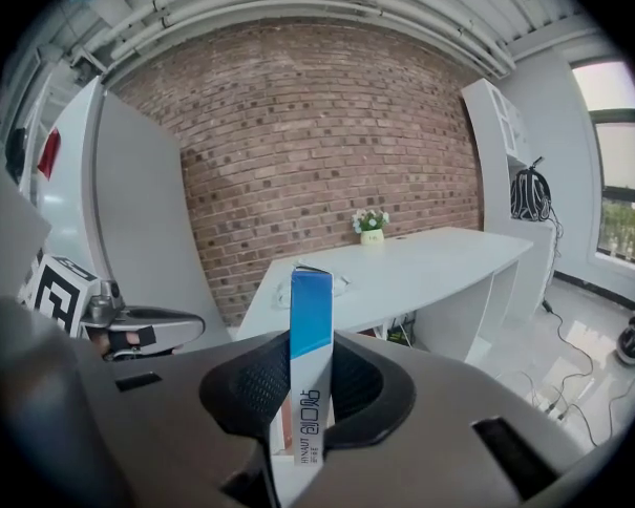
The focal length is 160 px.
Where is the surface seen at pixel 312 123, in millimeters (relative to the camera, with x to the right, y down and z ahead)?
(-27, -700, 704)

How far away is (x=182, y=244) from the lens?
1.923 feet

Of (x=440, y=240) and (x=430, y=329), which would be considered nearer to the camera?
(x=440, y=240)

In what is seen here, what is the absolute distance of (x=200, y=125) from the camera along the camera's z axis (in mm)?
600

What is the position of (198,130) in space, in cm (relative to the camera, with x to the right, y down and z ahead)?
(-64.8, -67.0, 60.6)

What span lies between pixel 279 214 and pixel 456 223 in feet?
4.286

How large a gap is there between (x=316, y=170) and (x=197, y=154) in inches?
25.84

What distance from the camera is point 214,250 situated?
2.574 feet

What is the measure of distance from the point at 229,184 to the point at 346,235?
0.695 meters

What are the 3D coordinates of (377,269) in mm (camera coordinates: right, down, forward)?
(204, 53, 522)

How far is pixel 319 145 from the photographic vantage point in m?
0.743

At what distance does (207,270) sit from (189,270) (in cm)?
19.3

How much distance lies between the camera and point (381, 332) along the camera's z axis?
1.314 feet

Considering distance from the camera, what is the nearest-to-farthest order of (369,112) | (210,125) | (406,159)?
(210,125)
(369,112)
(406,159)

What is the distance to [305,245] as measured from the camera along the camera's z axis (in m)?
0.862

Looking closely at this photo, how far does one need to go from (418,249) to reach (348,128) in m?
0.740

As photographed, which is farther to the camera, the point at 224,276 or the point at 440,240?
the point at 224,276

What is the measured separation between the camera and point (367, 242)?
2.690 ft

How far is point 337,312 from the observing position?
33.9 cm

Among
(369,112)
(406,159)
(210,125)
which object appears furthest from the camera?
(406,159)

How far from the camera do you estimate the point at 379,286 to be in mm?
412

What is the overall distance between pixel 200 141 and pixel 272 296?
89.9 centimetres
